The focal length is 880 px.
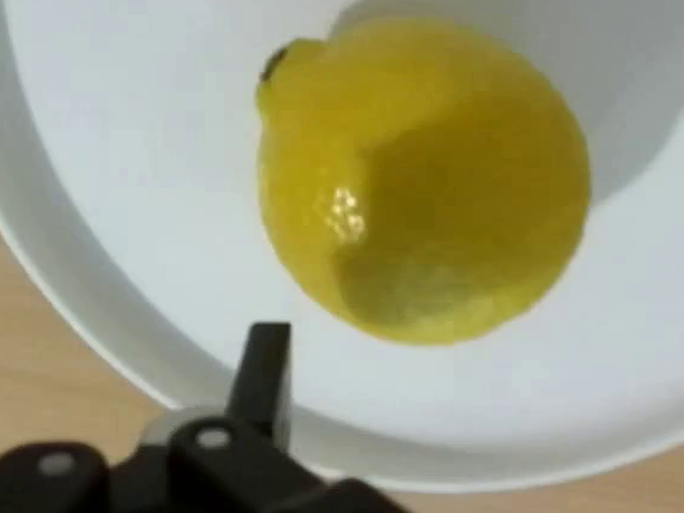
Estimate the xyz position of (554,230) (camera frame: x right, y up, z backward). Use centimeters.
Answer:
(4.4, 0.5, -18.1)

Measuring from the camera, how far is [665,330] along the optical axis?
248mm

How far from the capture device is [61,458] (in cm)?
10.8

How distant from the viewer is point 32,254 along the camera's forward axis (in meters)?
0.211

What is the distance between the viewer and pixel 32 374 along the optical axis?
241 millimetres

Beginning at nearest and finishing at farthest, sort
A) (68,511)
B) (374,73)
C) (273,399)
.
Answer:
(68,511) < (273,399) < (374,73)

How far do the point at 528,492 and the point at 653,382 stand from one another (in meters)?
0.054

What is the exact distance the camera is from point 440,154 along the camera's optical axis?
0.558 feet

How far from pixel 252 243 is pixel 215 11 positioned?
58 mm

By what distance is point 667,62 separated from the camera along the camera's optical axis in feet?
0.718

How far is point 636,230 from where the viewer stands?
0.236 m

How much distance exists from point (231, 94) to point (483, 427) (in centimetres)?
11.9

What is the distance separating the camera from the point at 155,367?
0.745 feet

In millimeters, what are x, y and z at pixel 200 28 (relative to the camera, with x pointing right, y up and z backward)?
(-32, 52, -203)

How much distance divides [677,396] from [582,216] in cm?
9.5

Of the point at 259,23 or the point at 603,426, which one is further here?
the point at 603,426

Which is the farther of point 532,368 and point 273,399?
point 532,368

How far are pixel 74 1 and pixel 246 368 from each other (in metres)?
0.106

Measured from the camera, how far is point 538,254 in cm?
18.2

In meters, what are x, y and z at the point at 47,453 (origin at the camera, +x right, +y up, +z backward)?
(-0.036, -0.024, -0.108)

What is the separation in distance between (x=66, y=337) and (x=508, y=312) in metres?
0.120

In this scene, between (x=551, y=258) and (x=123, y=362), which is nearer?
(x=551, y=258)

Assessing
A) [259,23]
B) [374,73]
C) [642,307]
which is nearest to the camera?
[374,73]
